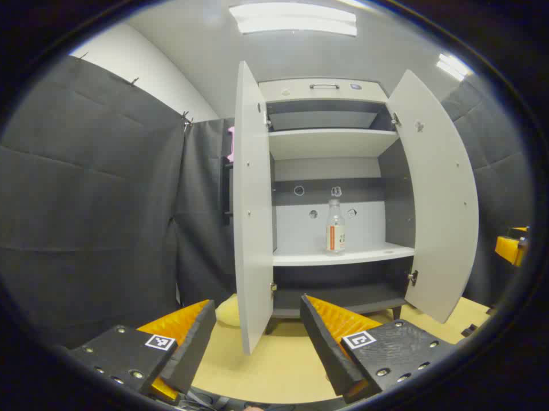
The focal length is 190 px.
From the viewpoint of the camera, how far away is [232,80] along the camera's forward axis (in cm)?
232.2

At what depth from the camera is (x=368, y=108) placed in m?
0.60

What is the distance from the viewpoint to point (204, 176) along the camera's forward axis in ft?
3.47

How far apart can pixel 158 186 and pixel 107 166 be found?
371mm

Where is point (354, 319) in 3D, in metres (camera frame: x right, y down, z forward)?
(0.059, 0.090, 0.096)

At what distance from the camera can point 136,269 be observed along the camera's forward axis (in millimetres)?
662

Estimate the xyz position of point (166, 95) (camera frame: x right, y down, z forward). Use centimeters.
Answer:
(-135.9, -164.9, 164.9)

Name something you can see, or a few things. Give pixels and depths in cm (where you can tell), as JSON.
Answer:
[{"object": "bottle", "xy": [335, 226], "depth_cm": 57.7}, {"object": "bench", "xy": [258, 371]}, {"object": "cabinet", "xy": [326, 171], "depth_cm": 80.5}]

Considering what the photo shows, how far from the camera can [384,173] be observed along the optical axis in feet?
2.39

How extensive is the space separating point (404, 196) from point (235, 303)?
2.627ft

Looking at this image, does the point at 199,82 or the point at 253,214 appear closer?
the point at 253,214

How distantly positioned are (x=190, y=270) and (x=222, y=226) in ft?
1.24

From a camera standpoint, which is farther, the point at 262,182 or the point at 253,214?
the point at 262,182

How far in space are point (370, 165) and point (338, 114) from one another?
312 millimetres

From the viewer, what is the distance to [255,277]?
1.169 ft

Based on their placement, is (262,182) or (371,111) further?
(371,111)

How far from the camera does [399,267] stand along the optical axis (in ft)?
1.81

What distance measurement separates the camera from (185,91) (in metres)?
2.07
